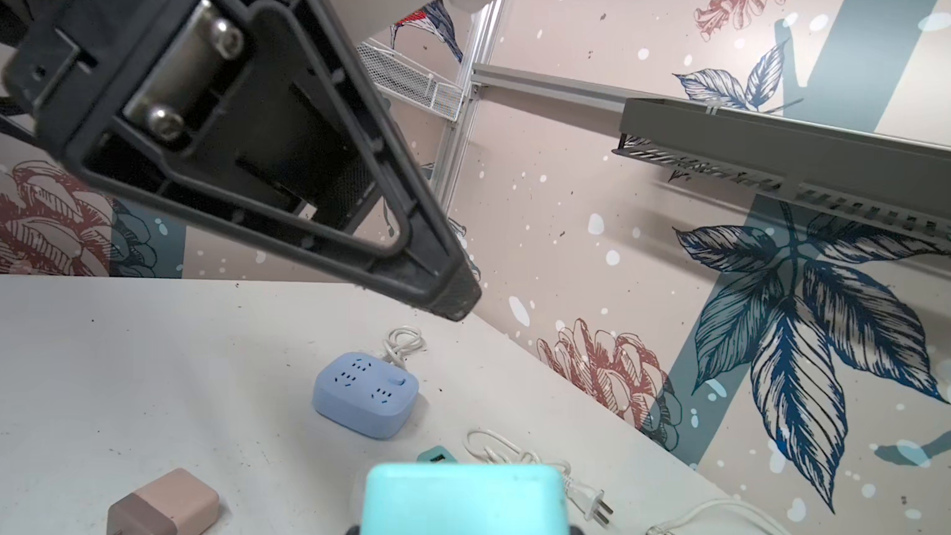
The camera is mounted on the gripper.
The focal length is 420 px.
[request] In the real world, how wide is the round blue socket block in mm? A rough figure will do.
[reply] 103 mm.
